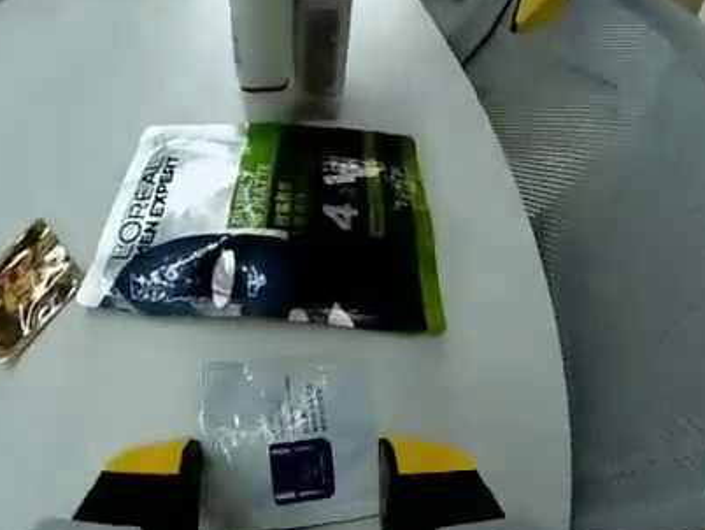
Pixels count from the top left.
Operator: Please verify whether the lens is less than 7.3 centimetres from the bottle at (x=321, y=2). True or false?
Robot: False.
Operator: Which is closer to where the photo was taken from, the surface at (x=93, y=439) or the surface at (x=534, y=357)?
Robot: The surface at (x=93, y=439).
Operator: The gold sachet at (x=23, y=288) and the bottle at (x=321, y=2): distance?
Robot: 20.3 centimetres.
Operator: The surface at (x=30, y=265) is how far from the camera?
Robot: 13.5 centimetres.
Operator: Is the gold sachet at (x=23, y=288) or the surface at (x=67, y=409) the nearer one?
Robot: The surface at (x=67, y=409).
Operator: Between the surface at (x=144, y=334) and the surface at (x=490, y=237), which is at greater depth?
Robot: The surface at (x=490, y=237).
Operator: The surface at (x=407, y=329) is less than 9 centimetres from camera, true? True or false?
Robot: False.
Operator: What's the straight distance from the surface at (x=490, y=237) over to the surface at (x=534, y=357)?
Robot: 6.4 centimetres.
